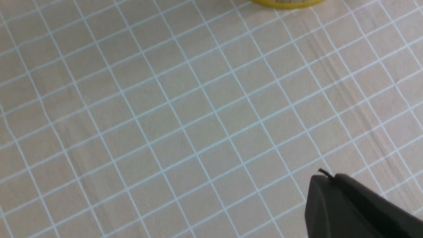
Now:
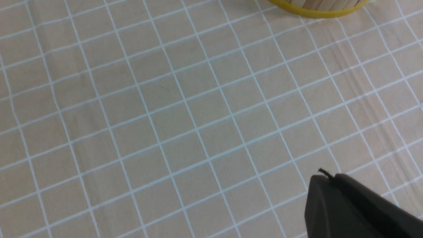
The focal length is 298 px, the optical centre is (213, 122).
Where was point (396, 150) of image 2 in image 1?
[372, 129]
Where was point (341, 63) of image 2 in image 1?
[317, 51]
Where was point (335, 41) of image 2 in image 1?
[311, 30]
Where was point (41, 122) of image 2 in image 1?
[36, 135]
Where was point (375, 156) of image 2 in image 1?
[352, 136]
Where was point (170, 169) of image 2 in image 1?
[160, 165]
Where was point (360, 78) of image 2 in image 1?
[335, 63]
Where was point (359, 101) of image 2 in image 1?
[335, 87]
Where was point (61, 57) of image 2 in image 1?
[48, 71]
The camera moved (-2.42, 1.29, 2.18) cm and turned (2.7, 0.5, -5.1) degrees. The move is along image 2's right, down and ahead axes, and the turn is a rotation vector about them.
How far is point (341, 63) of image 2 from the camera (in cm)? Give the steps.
Same point in image 1: (317, 51)
Lens distortion: small
Corrected for the turn = (317, 51) rotated by (-2.7, -0.5, 5.1) degrees = (318, 75)
Parallax in x = 318 − 341 = -23 px
Pixels from centre = 318 − 213 = 105 px
Depth = (focal length × move right − pixels from centre × move ahead) / parallax = (298 × (-2.42) − 105 × 2.18) / (-23) = (-721.16 − 228.9) / (-23) = -950.06 / (-23) = 41.3 cm
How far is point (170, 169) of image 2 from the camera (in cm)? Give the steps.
Same point in image 1: (160, 165)
Lens distortion: small
Corrected for the turn = (160, 165) rotated by (-2.7, -0.5, 5.1) degrees = (153, 174)
Parallax in x = 153 − 170 = -17 px
Pixels from centre = 153 − 213 = -60 px
Depth = (focal length × move right − pixels from centre × move ahead) / parallax = (298 × (-2.42) − (-60) × 2.18) / (-17) = (-721.16 − (-130.8)) / (-17) = -590.36 / (-17) = 34.7 cm
